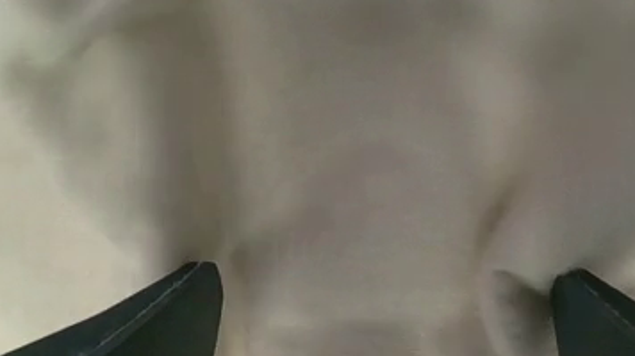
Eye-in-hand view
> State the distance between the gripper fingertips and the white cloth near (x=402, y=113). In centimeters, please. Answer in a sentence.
The straight-line distance between the gripper tips and the white cloth near (x=402, y=113) is 4 cm.
